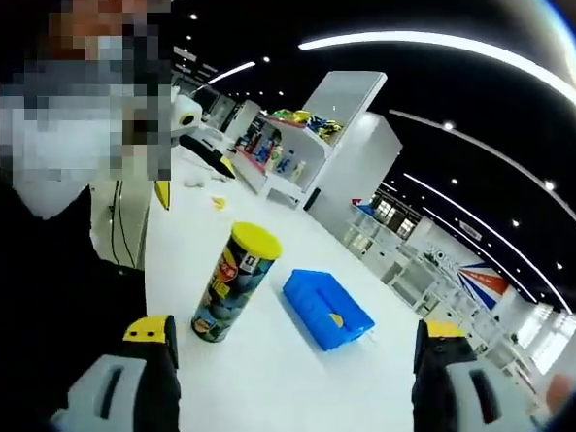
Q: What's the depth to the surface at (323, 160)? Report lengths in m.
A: About 1.420 m from the camera.
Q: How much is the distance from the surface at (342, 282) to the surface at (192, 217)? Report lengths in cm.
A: approx 63.3 cm
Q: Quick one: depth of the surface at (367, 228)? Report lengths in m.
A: I'd say 2.759 m.
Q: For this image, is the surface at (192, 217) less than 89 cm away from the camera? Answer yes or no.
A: yes
